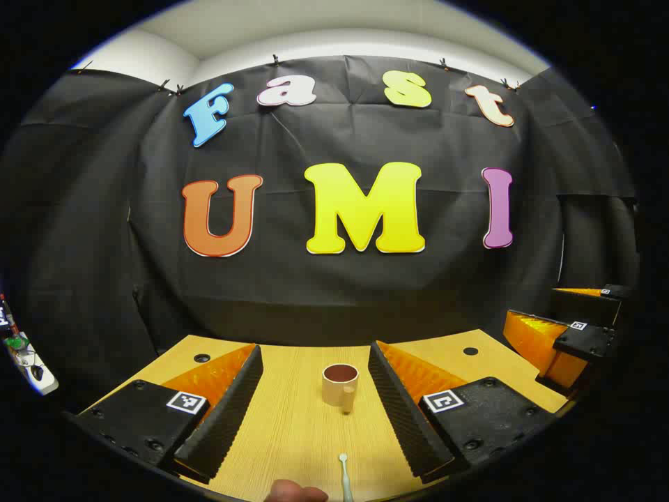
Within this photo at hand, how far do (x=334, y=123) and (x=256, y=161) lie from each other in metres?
0.287

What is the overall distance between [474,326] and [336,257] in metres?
0.566

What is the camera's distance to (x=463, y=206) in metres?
0.582

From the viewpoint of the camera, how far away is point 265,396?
1.180 ft

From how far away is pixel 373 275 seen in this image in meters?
0.587

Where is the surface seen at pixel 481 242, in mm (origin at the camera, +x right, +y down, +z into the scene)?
(462, -32, 578)

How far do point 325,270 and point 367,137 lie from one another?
0.479 m

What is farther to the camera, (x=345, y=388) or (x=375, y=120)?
(x=375, y=120)

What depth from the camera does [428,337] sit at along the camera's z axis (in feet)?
2.015

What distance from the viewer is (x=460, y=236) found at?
585 mm

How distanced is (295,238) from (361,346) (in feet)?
1.338

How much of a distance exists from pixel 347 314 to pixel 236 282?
0.328 metres

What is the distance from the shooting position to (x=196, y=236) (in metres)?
0.577

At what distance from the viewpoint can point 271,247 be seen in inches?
23.32

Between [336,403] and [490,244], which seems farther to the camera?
[490,244]

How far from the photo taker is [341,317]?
0.586m

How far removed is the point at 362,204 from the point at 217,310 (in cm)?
55.1

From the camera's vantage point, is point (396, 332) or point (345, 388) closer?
point (345, 388)

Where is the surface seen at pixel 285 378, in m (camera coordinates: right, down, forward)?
(-0.112, 0.344, 0.434)

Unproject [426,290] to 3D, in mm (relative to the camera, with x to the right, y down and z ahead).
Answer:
(269, 128, 591)

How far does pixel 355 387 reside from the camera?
0.349m
